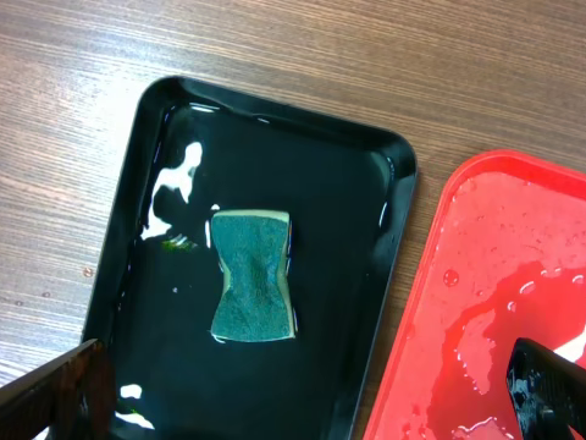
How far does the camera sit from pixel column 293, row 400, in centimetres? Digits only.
30.0
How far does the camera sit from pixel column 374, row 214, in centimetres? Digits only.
29.7
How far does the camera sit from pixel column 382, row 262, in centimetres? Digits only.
29.0
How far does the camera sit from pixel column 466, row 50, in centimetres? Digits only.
29.8
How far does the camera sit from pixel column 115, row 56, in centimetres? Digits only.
30.1
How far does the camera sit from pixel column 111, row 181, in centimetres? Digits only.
30.0
